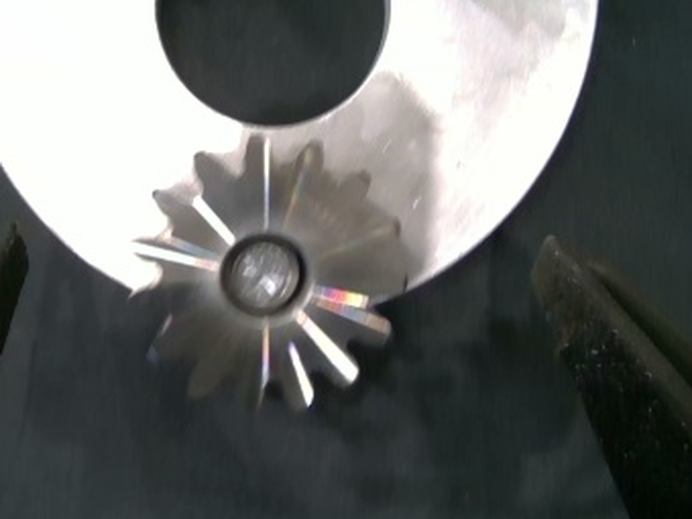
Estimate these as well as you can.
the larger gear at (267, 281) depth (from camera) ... 0.122 m
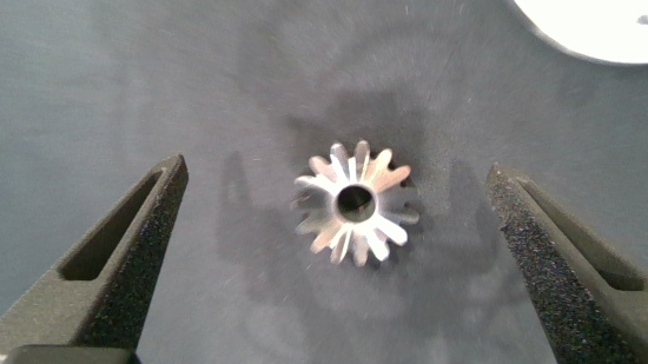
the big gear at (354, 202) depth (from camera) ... 0.166 m
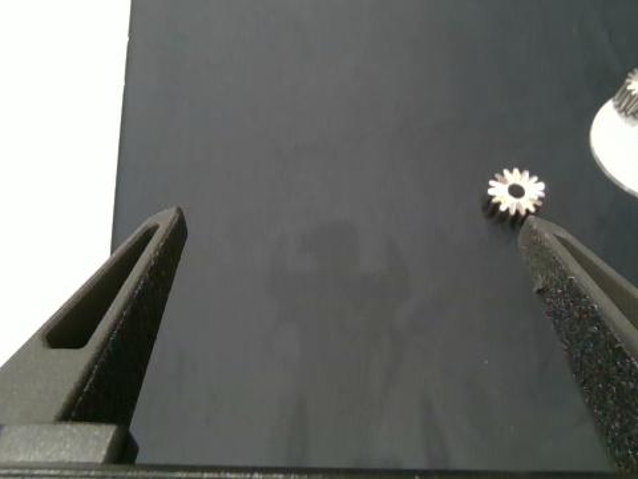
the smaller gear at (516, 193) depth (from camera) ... 0.412 m
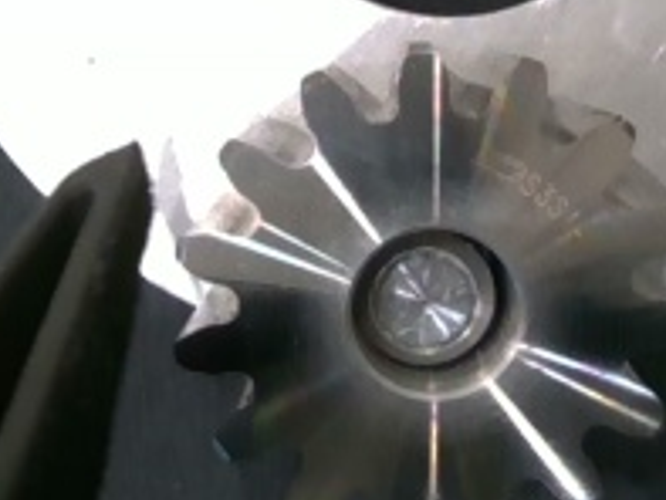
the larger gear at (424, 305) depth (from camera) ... 0.112 m
